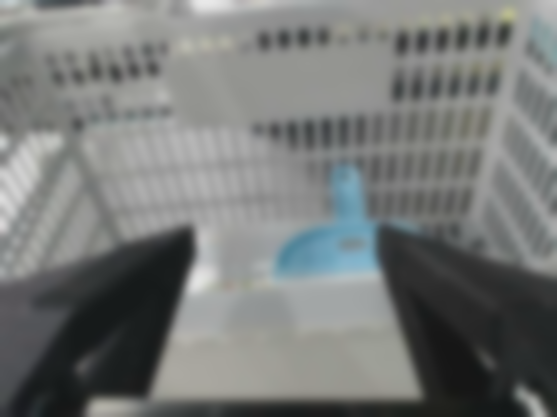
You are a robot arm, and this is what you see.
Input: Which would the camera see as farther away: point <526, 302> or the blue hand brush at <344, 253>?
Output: the blue hand brush at <344, 253>
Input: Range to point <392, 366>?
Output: 9.5 inches
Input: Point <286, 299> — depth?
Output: 8.2 inches
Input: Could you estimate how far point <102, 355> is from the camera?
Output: 4.8 inches
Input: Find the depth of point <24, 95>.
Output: 16.8 inches
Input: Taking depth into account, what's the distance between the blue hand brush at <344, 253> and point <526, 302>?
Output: 12.7 inches
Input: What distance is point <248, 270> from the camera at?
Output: 18.8 inches
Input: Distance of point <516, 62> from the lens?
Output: 16.4 inches
